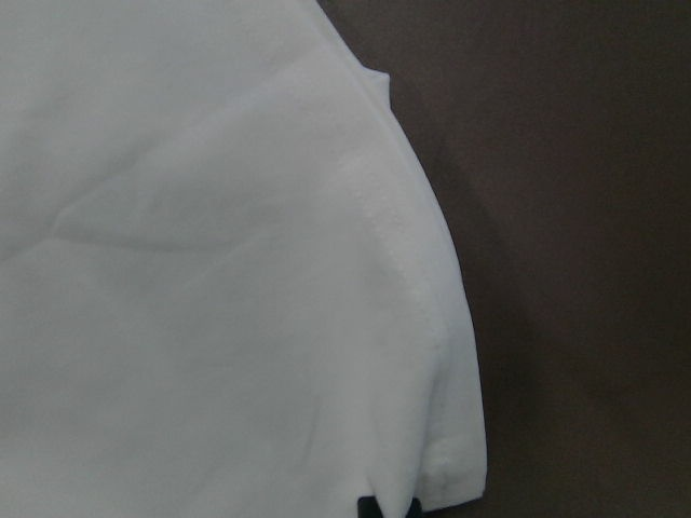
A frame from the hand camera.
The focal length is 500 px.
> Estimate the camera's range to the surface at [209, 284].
roughly 6.5 in
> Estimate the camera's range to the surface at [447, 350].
roughly 5.7 in
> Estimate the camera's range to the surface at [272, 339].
roughly 6.4 in
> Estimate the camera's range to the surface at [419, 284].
roughly 5.9 in
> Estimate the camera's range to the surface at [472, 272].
roughly 6.5 in
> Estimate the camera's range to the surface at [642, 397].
roughly 6.2 in
